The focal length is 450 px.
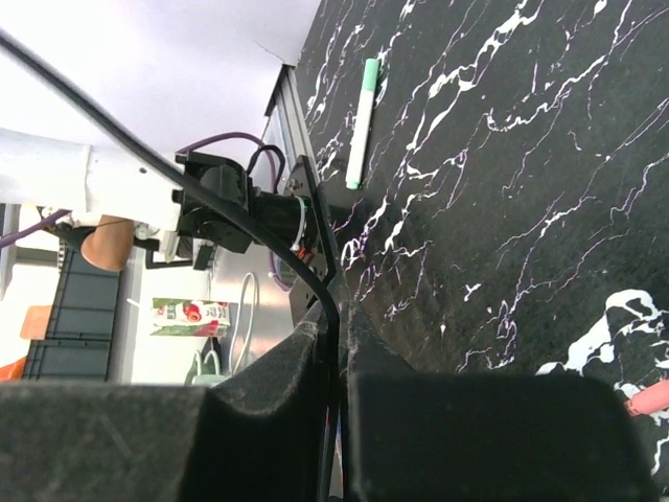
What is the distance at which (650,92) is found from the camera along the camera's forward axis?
0.19m

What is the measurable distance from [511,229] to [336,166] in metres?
0.27

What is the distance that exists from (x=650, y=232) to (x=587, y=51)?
0.10 metres

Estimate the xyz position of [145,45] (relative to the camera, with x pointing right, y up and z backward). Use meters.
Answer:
(-0.262, 0.285, -0.643)

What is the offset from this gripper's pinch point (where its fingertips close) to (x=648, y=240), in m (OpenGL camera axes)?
(0.131, 0.024, -0.031)

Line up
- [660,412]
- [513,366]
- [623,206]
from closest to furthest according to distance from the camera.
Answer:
[660,412]
[623,206]
[513,366]

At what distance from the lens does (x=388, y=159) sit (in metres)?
0.39

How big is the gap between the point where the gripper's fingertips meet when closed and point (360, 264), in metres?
0.26

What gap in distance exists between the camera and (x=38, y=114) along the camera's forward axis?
2.241 feet

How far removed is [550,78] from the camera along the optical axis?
24.0cm

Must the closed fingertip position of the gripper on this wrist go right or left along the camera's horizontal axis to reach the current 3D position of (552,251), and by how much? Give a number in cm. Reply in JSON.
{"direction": "right", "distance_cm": 11.0}

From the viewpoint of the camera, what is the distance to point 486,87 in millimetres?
287

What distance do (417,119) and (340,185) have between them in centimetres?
13.5

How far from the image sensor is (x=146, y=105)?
70.9cm

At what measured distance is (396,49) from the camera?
0.40 m

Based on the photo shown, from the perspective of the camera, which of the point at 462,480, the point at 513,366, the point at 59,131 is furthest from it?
the point at 59,131

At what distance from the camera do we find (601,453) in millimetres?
29

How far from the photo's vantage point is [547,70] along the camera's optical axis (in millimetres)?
242

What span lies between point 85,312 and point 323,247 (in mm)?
2311

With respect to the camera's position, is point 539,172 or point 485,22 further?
point 485,22

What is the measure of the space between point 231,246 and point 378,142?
19.7 centimetres

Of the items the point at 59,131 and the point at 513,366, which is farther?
the point at 59,131

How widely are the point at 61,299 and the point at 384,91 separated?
8.136 ft

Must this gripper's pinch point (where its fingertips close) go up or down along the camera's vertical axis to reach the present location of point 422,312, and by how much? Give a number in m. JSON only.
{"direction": "down", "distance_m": 0.024}

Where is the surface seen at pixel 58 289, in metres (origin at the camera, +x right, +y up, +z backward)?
(-1.433, -0.199, -2.414)

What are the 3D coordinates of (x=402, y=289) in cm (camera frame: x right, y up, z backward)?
(5.2, -2.9, -34.1)

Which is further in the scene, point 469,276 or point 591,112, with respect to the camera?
point 469,276
